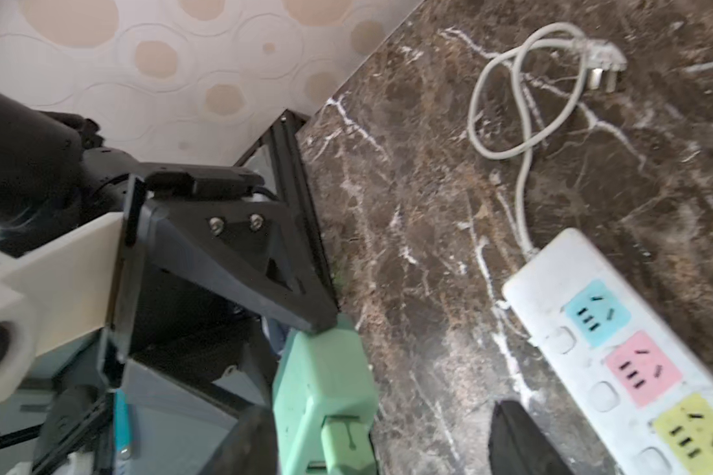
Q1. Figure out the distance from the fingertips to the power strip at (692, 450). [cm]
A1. ~26.9 centimeters.

